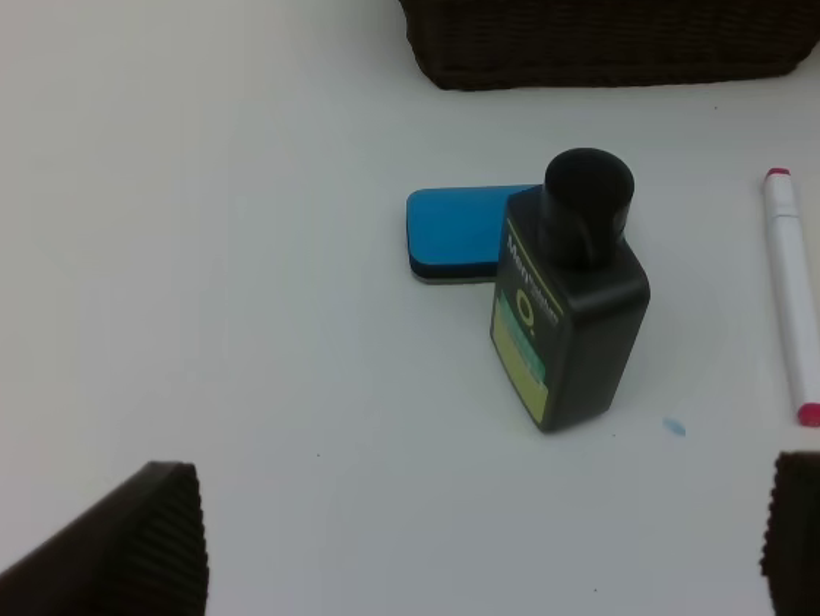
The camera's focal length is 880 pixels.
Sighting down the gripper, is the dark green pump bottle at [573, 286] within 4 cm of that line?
no
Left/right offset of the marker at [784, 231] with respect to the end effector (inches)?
6.6 in right
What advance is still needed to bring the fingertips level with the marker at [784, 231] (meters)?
0.330 m
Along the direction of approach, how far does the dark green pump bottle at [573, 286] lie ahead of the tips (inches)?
7.6 in
